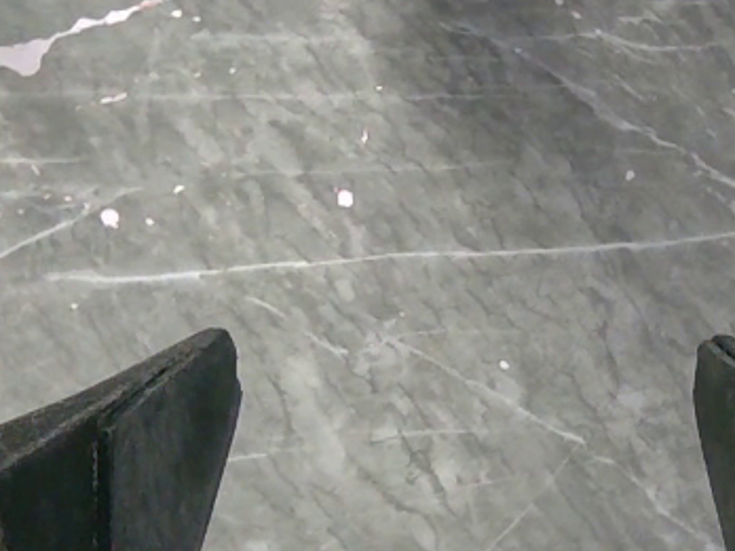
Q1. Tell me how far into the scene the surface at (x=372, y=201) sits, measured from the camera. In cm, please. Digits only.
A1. 36.1

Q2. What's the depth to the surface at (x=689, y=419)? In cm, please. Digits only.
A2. 34.6

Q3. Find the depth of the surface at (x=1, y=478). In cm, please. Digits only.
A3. 8.6

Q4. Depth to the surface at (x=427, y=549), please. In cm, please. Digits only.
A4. 32.9

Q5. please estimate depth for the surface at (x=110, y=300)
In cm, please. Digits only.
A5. 34.6

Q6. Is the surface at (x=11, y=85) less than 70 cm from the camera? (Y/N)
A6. Y.

